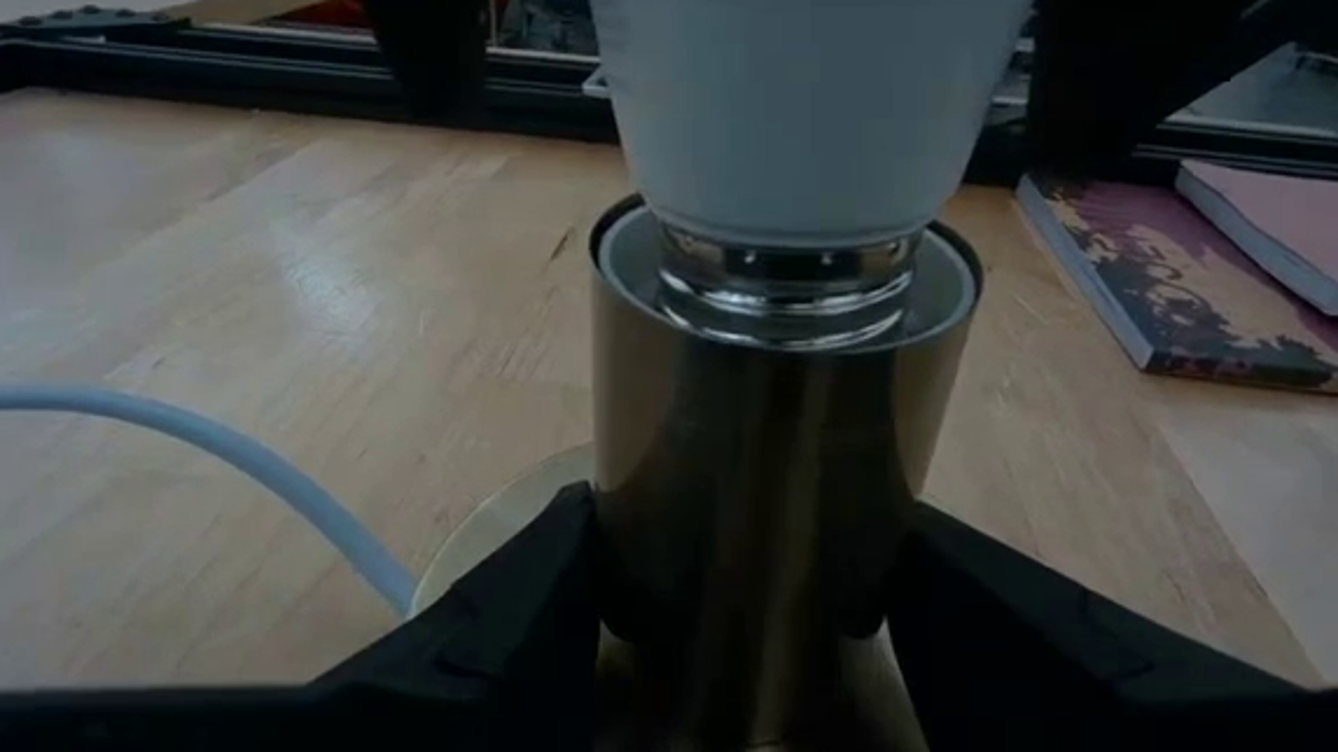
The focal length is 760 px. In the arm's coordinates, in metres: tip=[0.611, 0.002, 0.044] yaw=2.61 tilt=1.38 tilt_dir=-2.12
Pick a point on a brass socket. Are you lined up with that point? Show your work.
Brass socket: at (778, 493)
Going straight down, the gripper lands at: (722, 668)
Gap right in the picture ≈ -0.002 m
Gap up in the picture ≈ -0.026 m, after correcting for the viewing angle (in raw pixels, the point is above the landing spot)
Picture right, in the arm's axes = (cos(yaw), sin(yaw)) = (cos(2.61), sin(2.61)) = (-0.862, 0.507)
Picture up, in the arm's axes = (-sin(yaw), cos(yaw)) = (-0.507, -0.862)
Move = gap right · picture right + gap up · picture up = -0.002 · (-0.862, 0.507) + (-0.026) · (-0.507, -0.862) = (0.015, 0.021) m
Goal = tip + move = (0.611, 0.002) + (0.015, 0.021) = (0.626, 0.023) m
Length of the move = √(0.015² + 0.021²) = 0.026 m
Lined up (within 0.02 m)? 0.026 ≥ 0.02, so no
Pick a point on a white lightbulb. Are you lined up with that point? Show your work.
White lightbulb: at (811, 75)
Going straight down, the gripper lands at: (722, 668)
Gap right in the picture ≈ -0.006 m, after correcting for the viewing angle (in raw pixels, the point is right of the landing spot)
Gap up in the picture ≈ -0.028 m, after correcting for the viewing angle (in raw pixels, the point is above the landing spot)
Picture right, in the arm's axes = (cos(yaw), sin(yaw)) = (cos(2.61), sin(2.61)) = (-0.862, 0.507)
Picture up, in the arm's axes = (-sin(yaw), cos(yaw)) = (-0.507, -0.862)
Move = gap right · picture right + gap up · picture up = -0.006 · (-0.862, 0.507) + (-0.028) · (-0.507, -0.862) = (0.019, 0.021) m
Goal = tip + move = (0.611, 0.002) + (0.019, 0.021) = (0.630, 0.023) m
Length of the move = √(0.019² + 0.021²) = 0.028 m
Lined up (within 0.02 m)? 0.028 ≥ 0.02, so no
